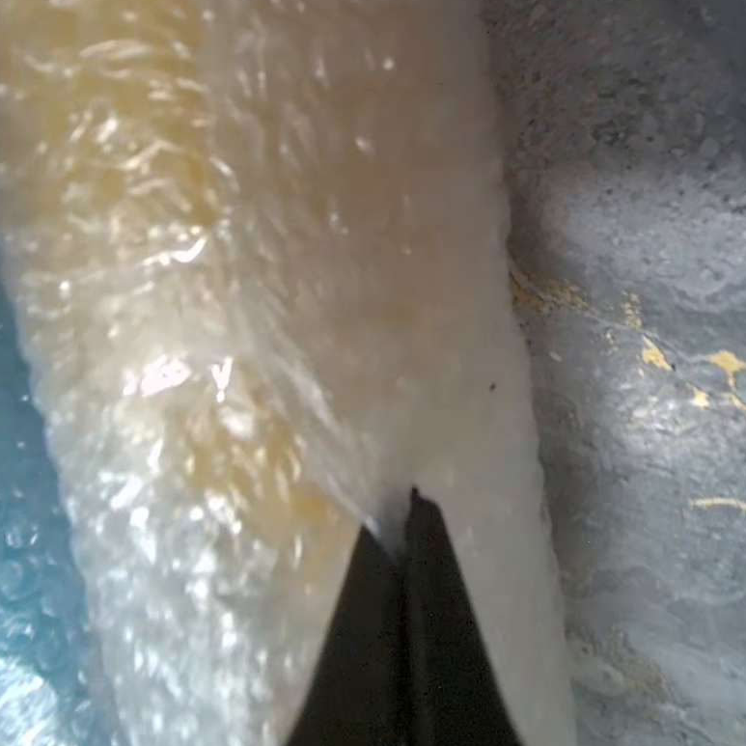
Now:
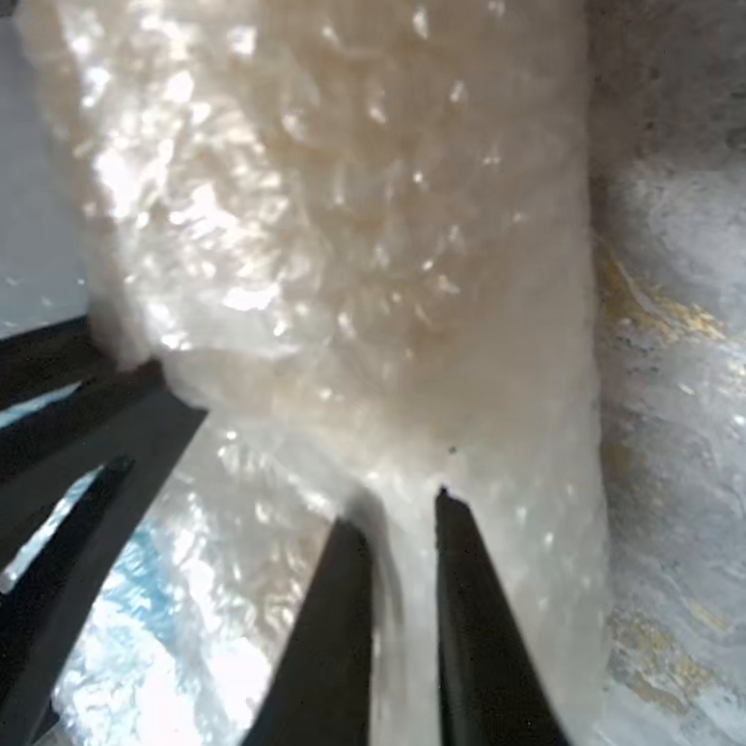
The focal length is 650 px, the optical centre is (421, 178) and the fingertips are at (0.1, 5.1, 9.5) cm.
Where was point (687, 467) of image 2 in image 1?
[554, 430]
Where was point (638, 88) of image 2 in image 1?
[522, 89]
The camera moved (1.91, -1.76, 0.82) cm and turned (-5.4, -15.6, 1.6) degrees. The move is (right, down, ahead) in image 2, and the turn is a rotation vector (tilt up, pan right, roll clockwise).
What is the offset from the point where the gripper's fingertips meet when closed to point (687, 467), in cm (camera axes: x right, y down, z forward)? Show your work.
In image 1: (554, 430)
Lens distortion: small
Without the rotation = (554, 430) rotated by (5.4, 15.6, -1.6) degrees = (753, 376)
Parallax in y = 376 − 467 = -91 px
Pixels from centre = 376 − 178 = 198 px
Depth = (focal length × move down − pixels from centre × move ahead) ÷ parallax = (650 × (-1.76) − 198 × 0.82) ÷ (-91) = (-1144 − 162.36) ÷ (-91) = -1306.36 ÷ (-91) = 14.4 cm
Right of the camera ≈ 5.9 cm
Down from the camera ≈ 5.9 cm
From the fingertips = (right, down, depth) − fingertips = (5.9, 5.9, 14.4) − (0.1, 5.1, 9.5) = (5.8, 0.8, 4.9) cm
Between the fingers? no
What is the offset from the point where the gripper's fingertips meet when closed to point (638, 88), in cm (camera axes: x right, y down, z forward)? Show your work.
In image 1: (522, 89)
Lens distortion: small
Without the rotation = (522, 89) rotated by (5.4, 15.6, -1.6) degrees = (716, 9)
Parallax in y = 9 − 88 = -79 px
Pixels from centre = 9 − 178 = -169 px
Depth = (focal length × move down − pixels from centre × move ahead) ÷ parallax = (650 × (-1.76) − (-169) × 0.82) ÷ (-79) = (-1144 − (-138.58)) ÷ (-79) = -1005.42 ÷ (-79) = 12.7 cm
Right of the camera ≈ 4.2 cm
Down from the camera ≈ -1.6 cm
From the fingertips = (right, down, depth) − fingertips = (4.2, -1.6, 12.7) − (0.1, 5.1, 9.5) = (4.1, -6.7, 3.2) cm
Between the fingers? no
